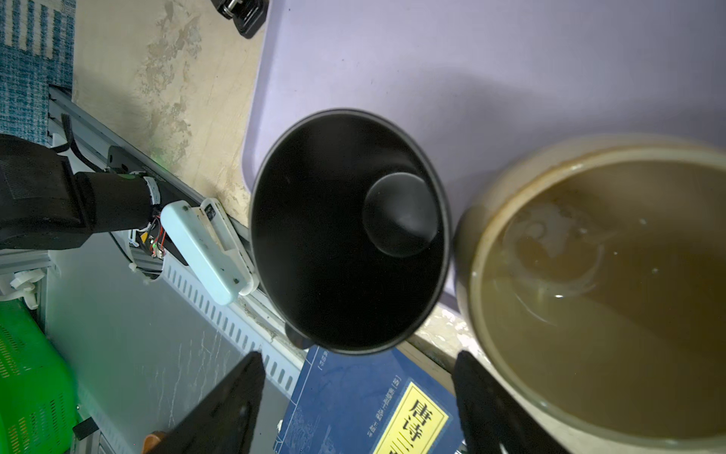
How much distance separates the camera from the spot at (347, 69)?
19.6 cm.
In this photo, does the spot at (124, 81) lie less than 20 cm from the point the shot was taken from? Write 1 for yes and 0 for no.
0
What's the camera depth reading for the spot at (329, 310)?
12.3 cm.
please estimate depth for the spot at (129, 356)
39.8 cm.
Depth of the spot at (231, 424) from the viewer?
7.3 cm.
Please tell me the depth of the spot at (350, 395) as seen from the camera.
21.3 cm.
